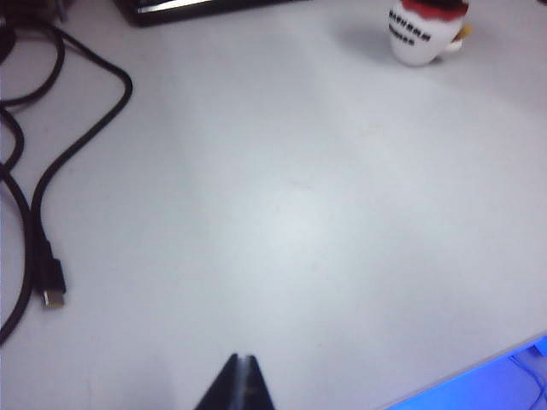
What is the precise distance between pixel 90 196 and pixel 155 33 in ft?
0.540

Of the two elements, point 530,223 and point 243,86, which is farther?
point 243,86

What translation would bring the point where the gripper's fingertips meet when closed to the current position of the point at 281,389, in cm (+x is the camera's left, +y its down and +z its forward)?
(-1.0, 3.4, 5.8)

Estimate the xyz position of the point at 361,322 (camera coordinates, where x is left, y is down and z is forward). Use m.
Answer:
(-0.036, 0.052, 0.173)

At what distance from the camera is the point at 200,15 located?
32.6 centimetres

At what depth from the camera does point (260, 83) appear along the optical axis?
0.909 ft

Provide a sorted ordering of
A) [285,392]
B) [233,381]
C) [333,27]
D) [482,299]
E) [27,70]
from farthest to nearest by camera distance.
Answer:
[333,27] → [27,70] → [482,299] → [285,392] → [233,381]

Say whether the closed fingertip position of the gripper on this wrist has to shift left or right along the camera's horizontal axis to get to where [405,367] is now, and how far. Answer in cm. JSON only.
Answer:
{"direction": "right", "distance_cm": 6.1}

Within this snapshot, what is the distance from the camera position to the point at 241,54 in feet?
0.975

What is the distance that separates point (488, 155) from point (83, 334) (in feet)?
0.811

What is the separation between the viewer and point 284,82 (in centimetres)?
28.0

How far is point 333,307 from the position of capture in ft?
0.578

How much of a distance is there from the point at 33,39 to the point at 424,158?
0.290 metres

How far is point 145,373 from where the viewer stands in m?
0.153

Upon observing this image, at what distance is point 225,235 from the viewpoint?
19.5 cm

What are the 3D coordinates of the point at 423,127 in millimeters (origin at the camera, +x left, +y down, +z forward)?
(-96, -53, 262)

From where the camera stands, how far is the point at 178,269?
18.1 centimetres

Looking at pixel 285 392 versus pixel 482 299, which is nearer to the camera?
pixel 285 392

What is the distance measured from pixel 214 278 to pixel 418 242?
10.6 centimetres

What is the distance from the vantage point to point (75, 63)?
0.272 metres

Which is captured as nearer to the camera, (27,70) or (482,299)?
(482,299)

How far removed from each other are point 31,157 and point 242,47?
0.170 m

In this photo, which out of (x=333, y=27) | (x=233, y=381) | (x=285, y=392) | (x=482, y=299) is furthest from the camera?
(x=333, y=27)

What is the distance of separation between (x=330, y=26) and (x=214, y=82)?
0.128 metres

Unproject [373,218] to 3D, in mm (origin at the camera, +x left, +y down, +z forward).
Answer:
(-50, 7, 210)

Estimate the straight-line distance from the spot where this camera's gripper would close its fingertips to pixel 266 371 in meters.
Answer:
0.068

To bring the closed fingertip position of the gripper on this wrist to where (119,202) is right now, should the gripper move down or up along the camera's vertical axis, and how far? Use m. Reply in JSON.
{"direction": "up", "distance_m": 0.040}
